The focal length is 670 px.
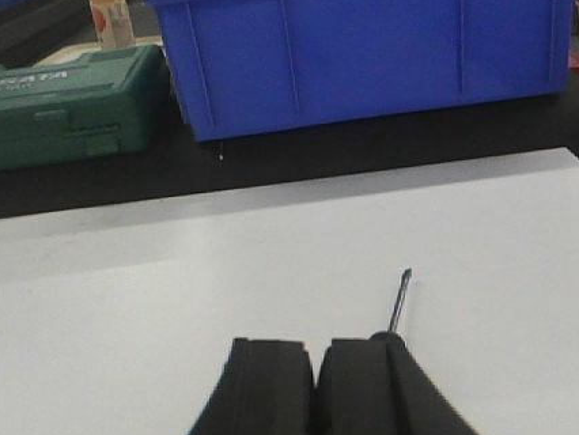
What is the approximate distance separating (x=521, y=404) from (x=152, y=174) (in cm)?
50.4

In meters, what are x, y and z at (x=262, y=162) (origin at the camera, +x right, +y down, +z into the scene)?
(-0.030, -0.063, 0.766)

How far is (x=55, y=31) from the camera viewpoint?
1.55 metres

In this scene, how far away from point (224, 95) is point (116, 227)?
0.623 ft

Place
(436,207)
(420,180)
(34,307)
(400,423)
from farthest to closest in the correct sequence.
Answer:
(420,180) → (436,207) → (34,307) → (400,423)

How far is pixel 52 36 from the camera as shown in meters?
1.53

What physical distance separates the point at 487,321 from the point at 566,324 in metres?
0.05

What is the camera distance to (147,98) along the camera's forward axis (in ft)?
2.71

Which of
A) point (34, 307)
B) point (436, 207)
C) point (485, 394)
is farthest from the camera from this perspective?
point (436, 207)

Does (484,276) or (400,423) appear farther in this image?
(484,276)

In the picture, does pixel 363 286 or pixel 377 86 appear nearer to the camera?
pixel 363 286

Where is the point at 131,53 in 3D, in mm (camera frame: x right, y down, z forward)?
(-218, -227, 940)

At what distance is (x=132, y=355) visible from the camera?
50.2cm

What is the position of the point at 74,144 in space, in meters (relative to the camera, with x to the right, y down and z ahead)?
(-0.246, -0.083, 0.783)

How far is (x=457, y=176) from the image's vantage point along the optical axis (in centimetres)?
70.6

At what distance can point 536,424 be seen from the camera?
1.255 feet

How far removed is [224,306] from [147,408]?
0.389 feet

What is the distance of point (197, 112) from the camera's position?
773 millimetres

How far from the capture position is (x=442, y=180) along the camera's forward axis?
0.70 metres

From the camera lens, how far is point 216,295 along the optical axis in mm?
562

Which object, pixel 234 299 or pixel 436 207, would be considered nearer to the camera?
pixel 234 299

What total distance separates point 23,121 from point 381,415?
0.76m

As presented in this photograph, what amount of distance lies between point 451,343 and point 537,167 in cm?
31.0
